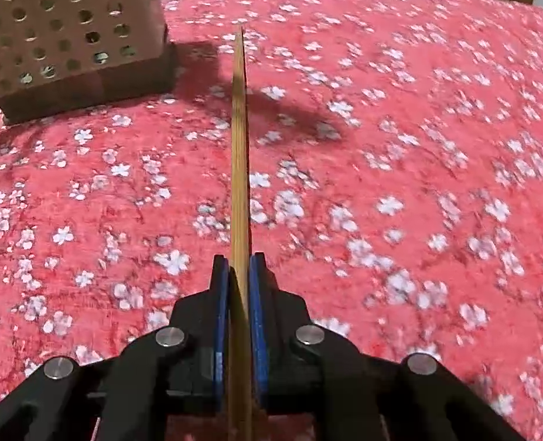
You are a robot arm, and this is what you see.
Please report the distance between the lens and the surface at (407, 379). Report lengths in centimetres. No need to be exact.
about 7 cm
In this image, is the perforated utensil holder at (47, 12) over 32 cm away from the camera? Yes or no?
no
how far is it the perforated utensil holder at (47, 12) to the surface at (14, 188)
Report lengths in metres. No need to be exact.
about 0.10 m
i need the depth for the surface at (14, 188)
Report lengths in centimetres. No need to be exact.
about 16 cm
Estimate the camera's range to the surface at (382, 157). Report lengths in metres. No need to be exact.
about 0.16 m
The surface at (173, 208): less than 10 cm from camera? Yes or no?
no
